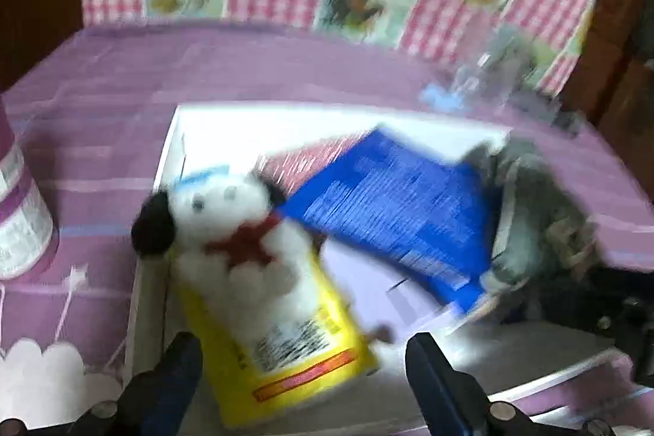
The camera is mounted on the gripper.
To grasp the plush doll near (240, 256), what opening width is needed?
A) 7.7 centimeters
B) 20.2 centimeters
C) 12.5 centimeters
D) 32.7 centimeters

A

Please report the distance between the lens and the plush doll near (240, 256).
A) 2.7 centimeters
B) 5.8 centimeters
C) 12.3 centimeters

C

